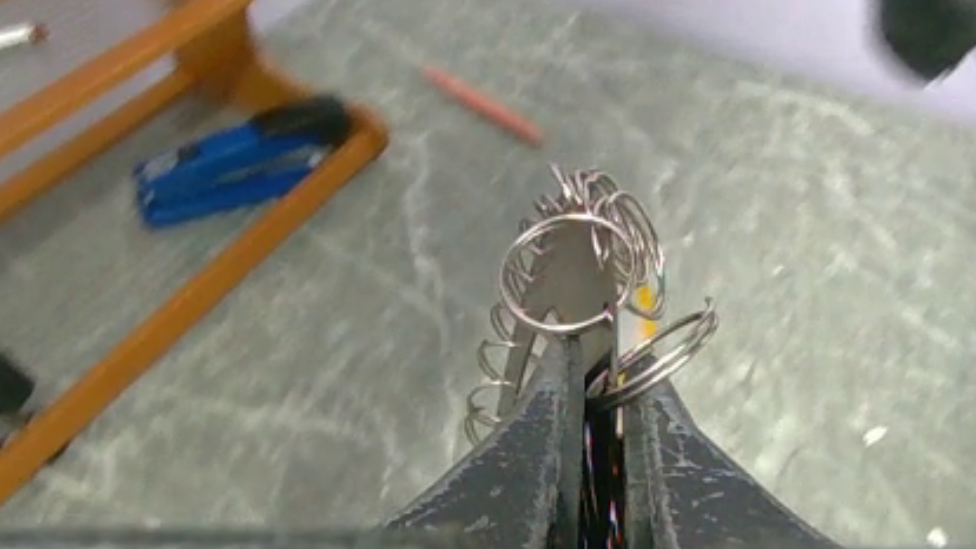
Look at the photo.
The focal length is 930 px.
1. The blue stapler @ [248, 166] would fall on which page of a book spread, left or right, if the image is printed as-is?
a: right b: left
b
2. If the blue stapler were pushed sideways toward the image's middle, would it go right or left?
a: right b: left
a
